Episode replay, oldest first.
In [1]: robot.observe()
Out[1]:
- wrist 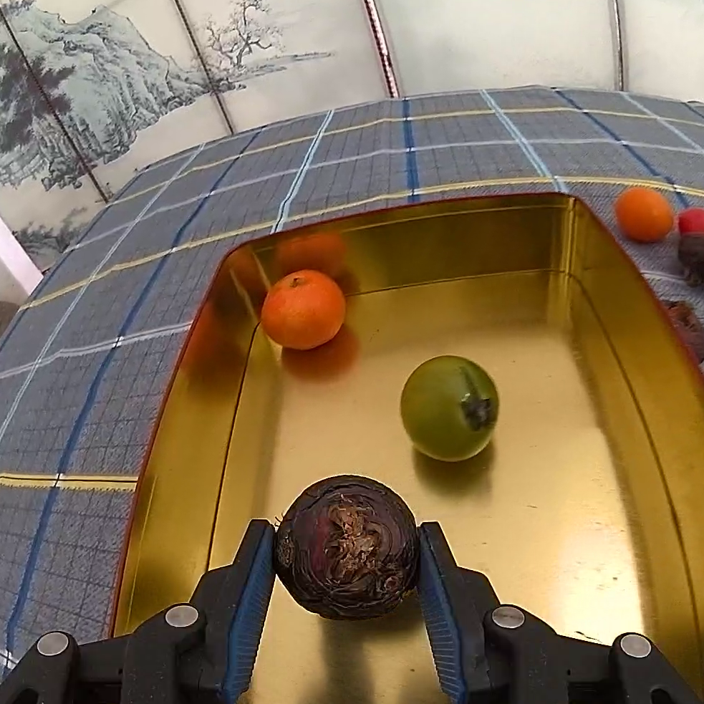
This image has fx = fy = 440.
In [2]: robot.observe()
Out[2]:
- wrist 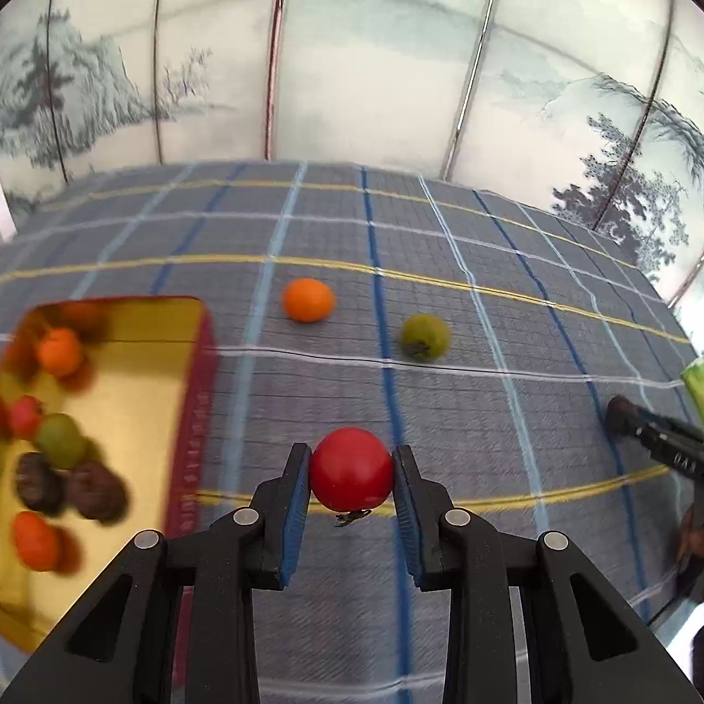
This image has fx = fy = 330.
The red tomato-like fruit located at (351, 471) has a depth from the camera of 0.102 metres.
